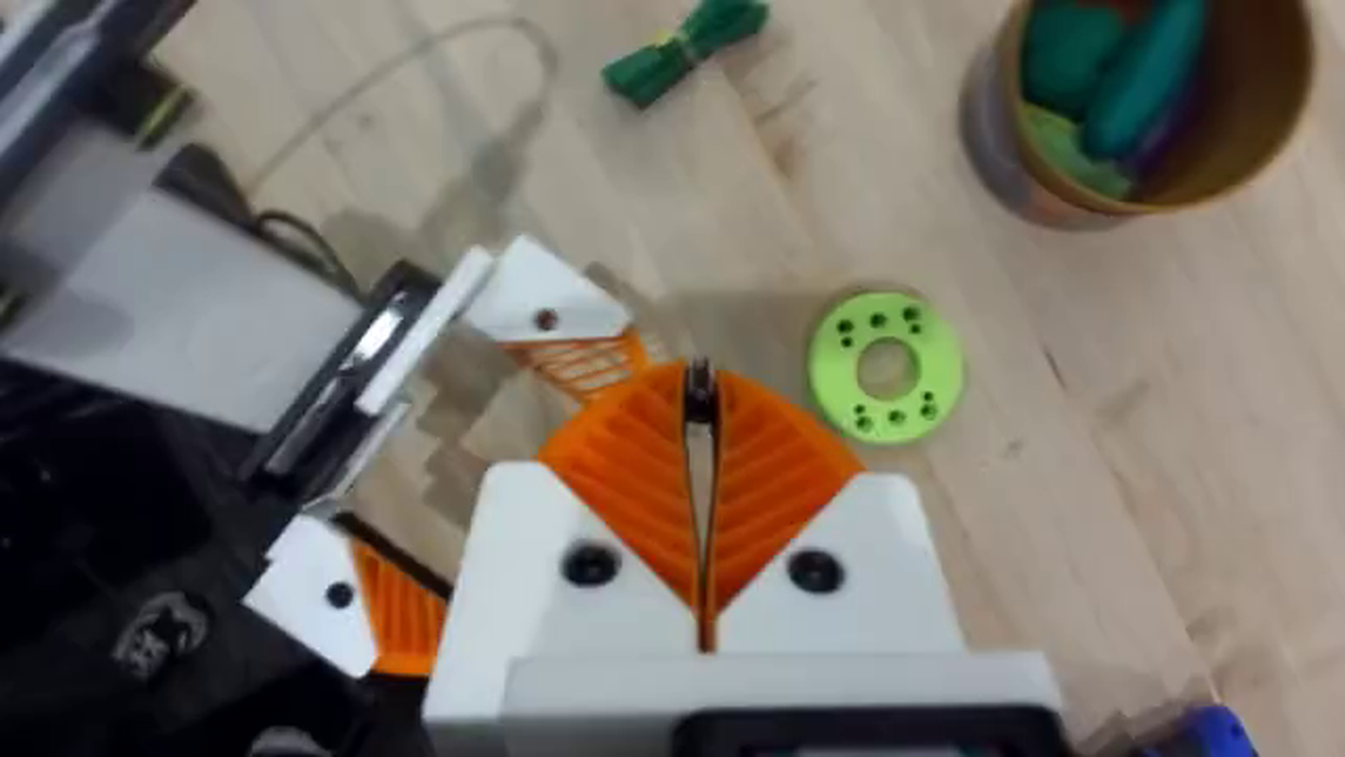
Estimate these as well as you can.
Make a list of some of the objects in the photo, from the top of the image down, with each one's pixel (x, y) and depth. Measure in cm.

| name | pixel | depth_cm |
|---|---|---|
| dark green object | [1068, 47] | 38.6 |
| dark green object | [1156, 59] | 37.2 |
| dark green object | [646, 74] | 42.7 |
| brown cup | [1253, 83] | 37.2 |
| lime green plastic ring | [860, 320] | 44.1 |

